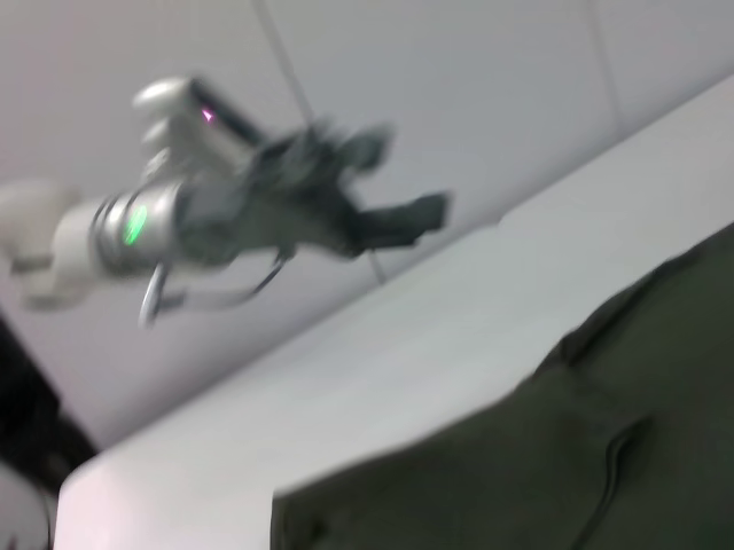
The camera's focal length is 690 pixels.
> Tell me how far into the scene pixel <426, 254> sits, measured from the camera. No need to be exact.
891 mm
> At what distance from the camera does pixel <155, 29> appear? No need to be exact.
694 mm
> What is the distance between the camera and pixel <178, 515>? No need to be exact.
619 mm
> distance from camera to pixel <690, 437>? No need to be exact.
432 mm
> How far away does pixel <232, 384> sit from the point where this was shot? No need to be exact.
801 mm
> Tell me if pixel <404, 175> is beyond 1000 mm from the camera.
no
